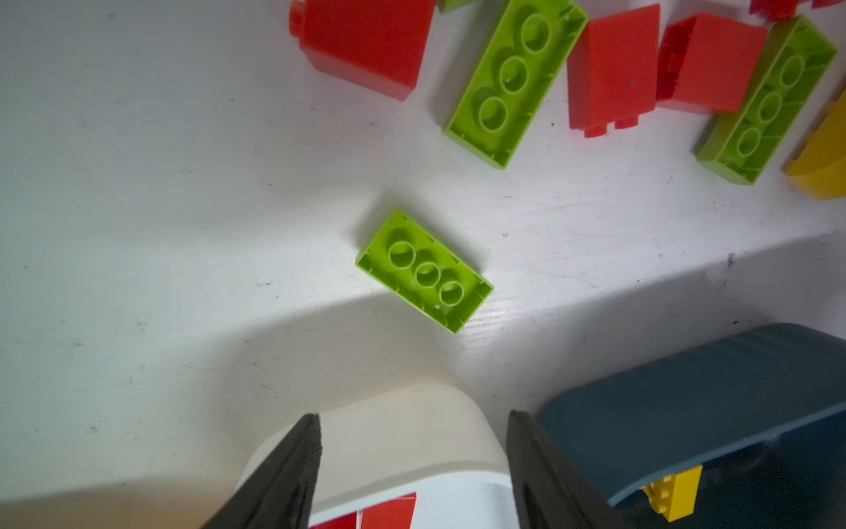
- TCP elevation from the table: 73 mm
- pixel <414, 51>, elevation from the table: 31 mm
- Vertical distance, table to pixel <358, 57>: 31 mm
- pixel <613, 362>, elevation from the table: 0 mm
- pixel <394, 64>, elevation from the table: 31 mm
